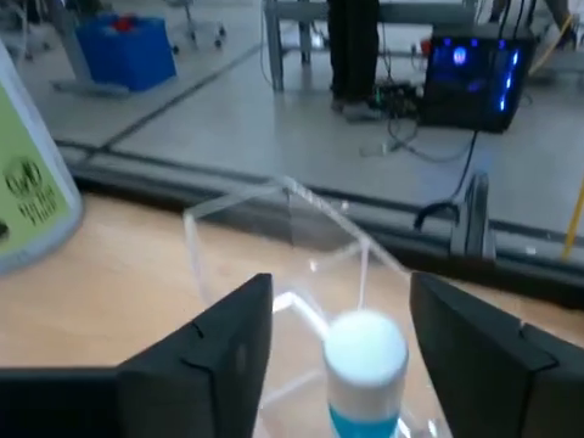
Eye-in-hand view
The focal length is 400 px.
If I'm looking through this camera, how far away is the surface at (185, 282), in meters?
Depth: 0.251 m.
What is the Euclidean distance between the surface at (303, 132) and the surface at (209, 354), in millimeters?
Close to 2164 mm.
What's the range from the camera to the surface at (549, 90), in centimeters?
It's about 235.7 cm away.
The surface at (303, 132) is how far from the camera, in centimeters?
216.5 cm or so.
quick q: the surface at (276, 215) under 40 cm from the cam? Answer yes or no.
Yes.
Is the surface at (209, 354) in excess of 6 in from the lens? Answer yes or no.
No.
